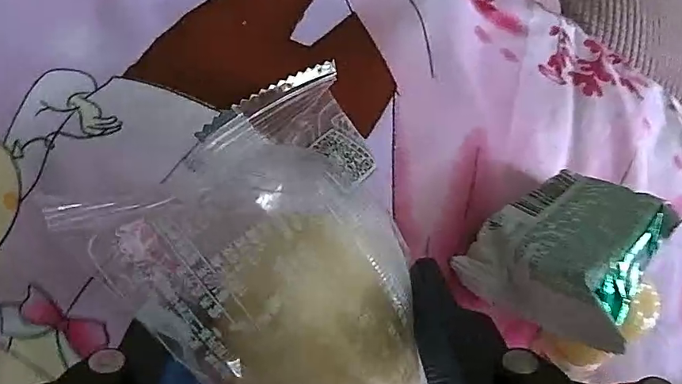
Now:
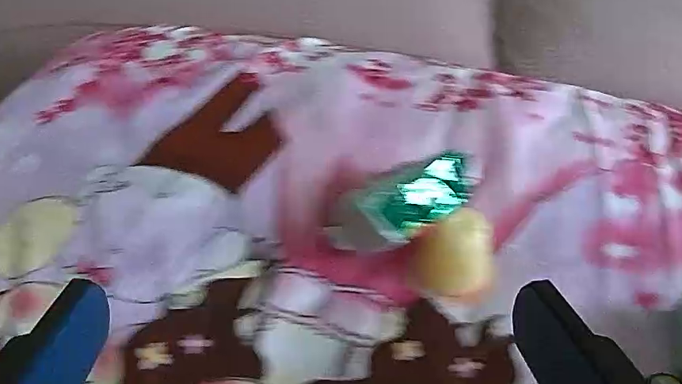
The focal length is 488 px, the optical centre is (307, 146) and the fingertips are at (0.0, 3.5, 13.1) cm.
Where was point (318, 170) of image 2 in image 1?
[445, 152]
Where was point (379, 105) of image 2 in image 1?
[499, 55]
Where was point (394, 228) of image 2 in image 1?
[612, 317]
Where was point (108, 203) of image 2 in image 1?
[77, 163]
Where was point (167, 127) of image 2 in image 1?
[182, 7]
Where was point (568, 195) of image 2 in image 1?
[675, 238]
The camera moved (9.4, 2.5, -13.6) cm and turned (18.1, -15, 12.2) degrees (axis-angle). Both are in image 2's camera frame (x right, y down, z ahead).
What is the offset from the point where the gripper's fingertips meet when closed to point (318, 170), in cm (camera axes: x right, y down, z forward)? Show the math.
Match in image 1: (445, 152)
Lens distortion: small
With the camera's turn undone = (445, 152) rotated by (-18.1, 15, -12.2) degrees = (625, 272)
Disparity in x = 625 - 318 = 307 px
Pixels from centre = 625 - 307 = 318 px
Depth = (focal length × move right - pixels from centre × move ahead) / disparity = (488 × 9.4 - 318 × (-13.6)) / 307 = (4587.2 - (-4324.8)) / 307 = 8912 / 307 = 29.0 cm
Right of the camera = (x - centre x) × depth / focal length = (318 - 307) × 29.0 / 488 = 0.7 cm
Down from the camera = (y - centre y) × depth / focal length = (170 - 146) × 29.0 / 488 = 1.4 cm
From the fingertips = (right, down, depth) - fingertips = (0.7, 1.4, 29.0) - (0.0, 3.5, 13.1) = (0.7, -2.1, 15.9) cm
Would the fingertips close on that exact spot? no
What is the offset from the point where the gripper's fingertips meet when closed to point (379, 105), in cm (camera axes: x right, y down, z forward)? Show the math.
Match in image 1: (499, 55)
Lens distortion: large, but it mostly cancels out here
With the camera's turn undone = (499, 55) rotated by (-18.1, 15, -12.2) degrees = (649, 150)
Disparity in x = 649 - 379 = 270 px
Pixels from centre = 649 - 307 = 342 px
Depth = (focal length × move right - pixels from centre × move ahead) / disparity = (488 × 9.4 - 342 × (-13.6)) / 270 = (4587.2 - (-4651.2)) / 270 = 9238.4 / 270 = 34.2 cm
Right of the camera = (x - centre x) × depth / focal length = (379 - 307) × 34.2 / 488 = 5.0 cm
Down from the camera = (y - centre y) × depth / focal length = (105 - 146) × 34.2 / 488 = -2.9 cm
From the fingertips = (right, down, depth) - fingertips = (5.0, -2.9, 34.2) - (0.0, 3.5, 13.1) = (5.0, -6.4, 21.1) cm
Would the fingertips close on that exact spot? no
